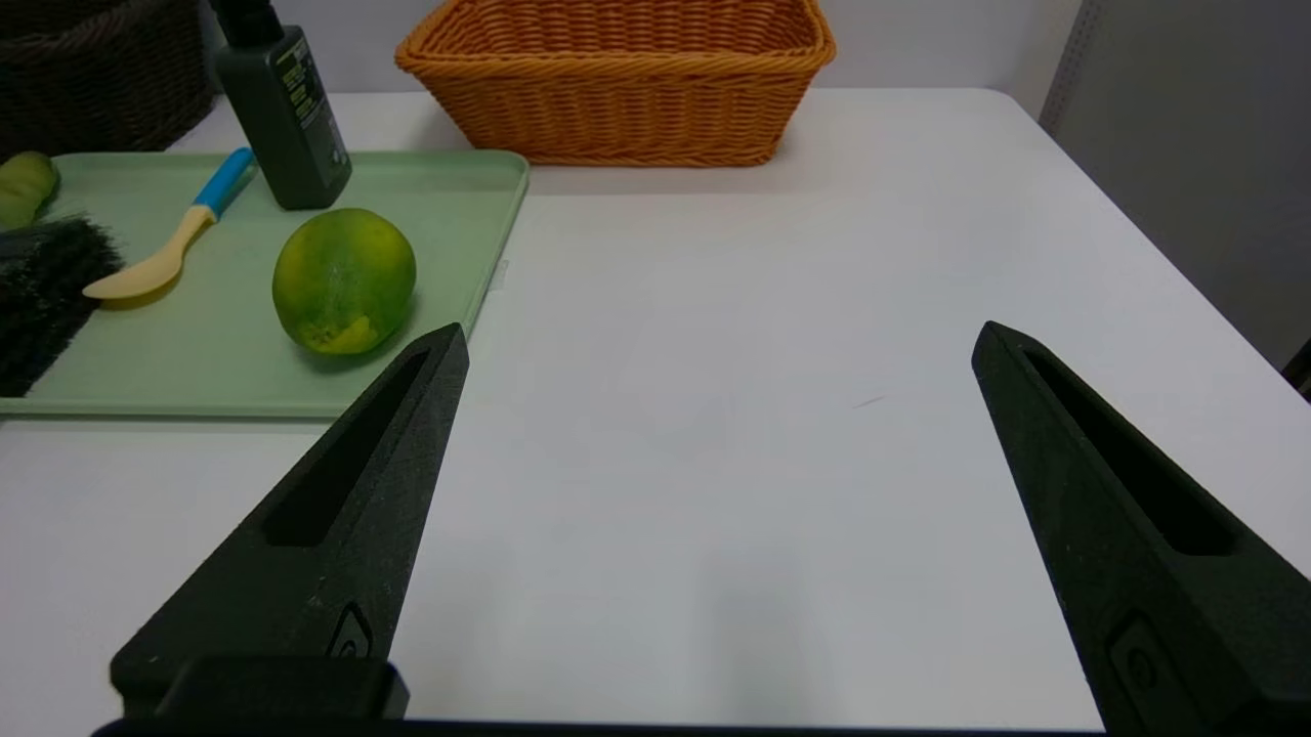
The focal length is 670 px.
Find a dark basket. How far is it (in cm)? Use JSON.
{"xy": [107, 90], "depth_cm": 48.3}
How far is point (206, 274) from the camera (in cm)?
38.9
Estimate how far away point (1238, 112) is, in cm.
62.2
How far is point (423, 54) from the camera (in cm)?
42.9
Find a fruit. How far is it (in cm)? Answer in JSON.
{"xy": [343, 272], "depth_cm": 29.4}
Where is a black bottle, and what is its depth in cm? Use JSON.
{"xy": [270, 80], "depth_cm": 38.7}
